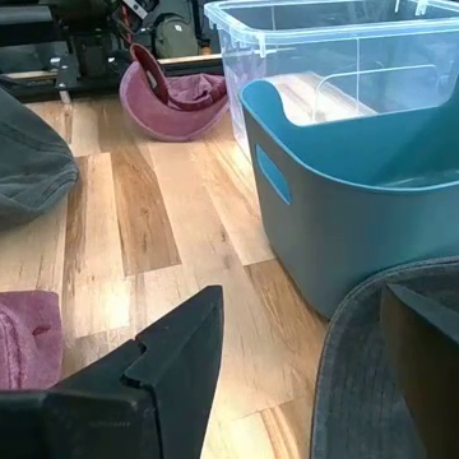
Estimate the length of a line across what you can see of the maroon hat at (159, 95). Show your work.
Physical span ~ 13.2 cm
Edge pixels: (121, 81), (218, 118)
Span in pixels = sqrt((218 - 121)**2 + (118 - 81)**2) = 104 px
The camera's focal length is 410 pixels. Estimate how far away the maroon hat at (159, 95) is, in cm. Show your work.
Depth = focal length * physical span / span in pixels = 410 * 13.2 / 104 = 52.0 cm
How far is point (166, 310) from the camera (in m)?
0.287
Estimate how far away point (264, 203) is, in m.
0.311
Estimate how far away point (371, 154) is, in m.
0.389
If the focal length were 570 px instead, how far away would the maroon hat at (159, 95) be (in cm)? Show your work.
Depth = focal length * physical span / span in pixels = 570 * 13.2 / 104 = 72.3 cm
